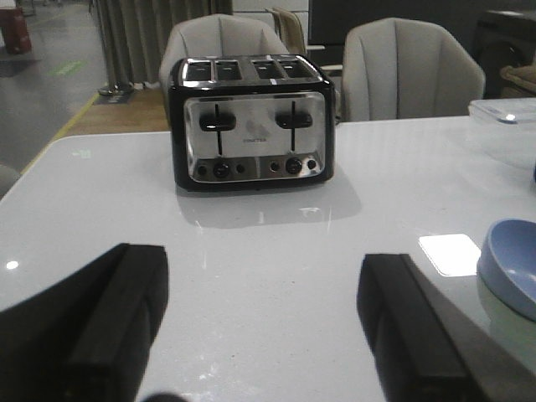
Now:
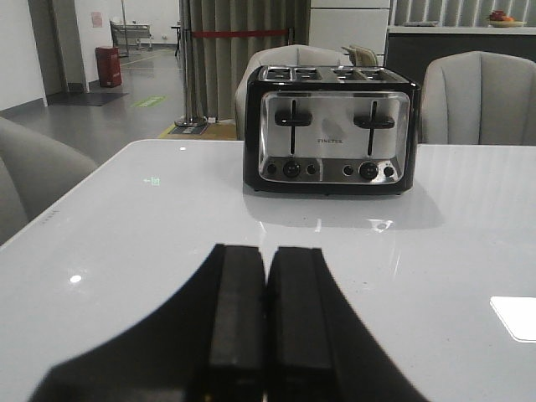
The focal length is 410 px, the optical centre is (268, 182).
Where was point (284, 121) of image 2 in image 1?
[209, 127]
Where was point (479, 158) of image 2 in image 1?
[393, 135]
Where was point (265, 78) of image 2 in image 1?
[185, 78]
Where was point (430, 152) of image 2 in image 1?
[349, 131]
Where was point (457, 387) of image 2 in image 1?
[367, 371]
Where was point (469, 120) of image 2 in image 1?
[387, 86]
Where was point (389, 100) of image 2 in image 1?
[306, 100]
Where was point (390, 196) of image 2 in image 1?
[315, 186]
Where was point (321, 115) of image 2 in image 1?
[244, 117]
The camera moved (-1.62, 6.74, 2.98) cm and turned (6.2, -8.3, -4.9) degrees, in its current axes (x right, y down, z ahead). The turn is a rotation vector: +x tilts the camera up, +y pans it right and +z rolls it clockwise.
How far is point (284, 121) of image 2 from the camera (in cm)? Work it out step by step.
Same point in image 1: (209, 127)
Lens distortion: small
Without the rotation = (209, 127) rotated by (-6.2, 8.3, 4.9) degrees = (272, 170)
Parallax in y = 170 - 121 = 49 px
Pixels from centre = 170 - 182 = -12 px
Depth = (focal length · move down - pixels from centre · move ahead) / parallax = (410 · 6.74 - (-12) · 2.98) / 49 = (2763.4 - (-35.76)) / 49 = 2799.16 / 49 = 57.1 cm
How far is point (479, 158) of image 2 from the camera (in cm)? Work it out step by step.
Same point in image 1: (393, 135)
Lens distortion: small
Without the rotation = (393, 135) rotated by (-6.2, 8.3, 4.9) degrees = (462, 192)
Parallax in y = 192 - 158 = 34 px
Pixels from centre = 192 - 182 = 10 px
Depth = (focal length · move down - pixels from centre · move ahead) / parallax = (410 · 6.74 - 10 · 2.98) / 34 = (2763.4 - 29.8) / 34 = 2733.6 / 34 = 80.4 cm
